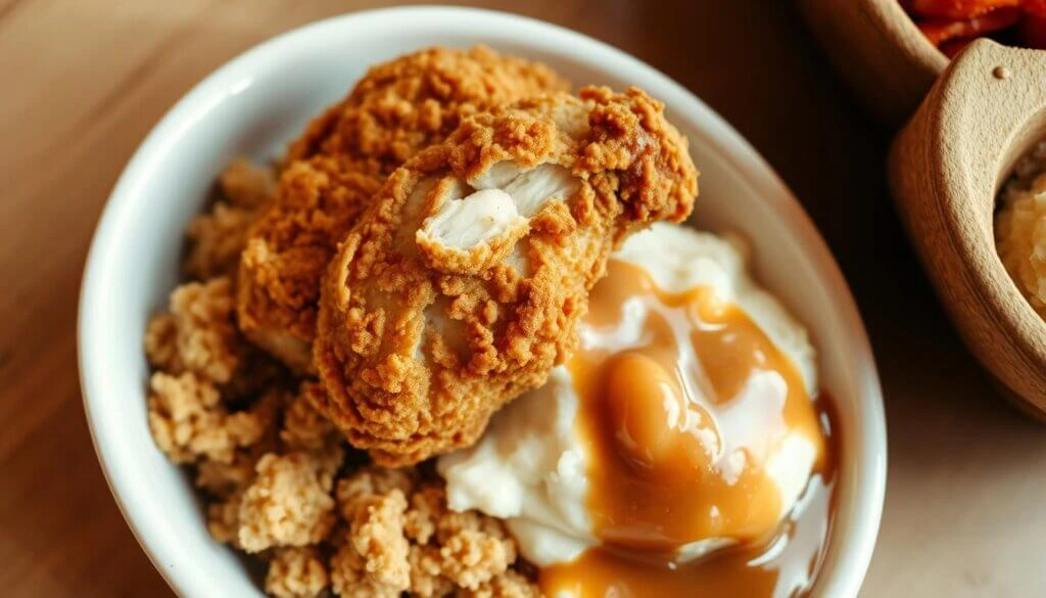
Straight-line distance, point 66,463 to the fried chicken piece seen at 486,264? 14.2 cm.
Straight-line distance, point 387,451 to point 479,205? 6.6 cm.
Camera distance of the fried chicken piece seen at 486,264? 34.1 cm.
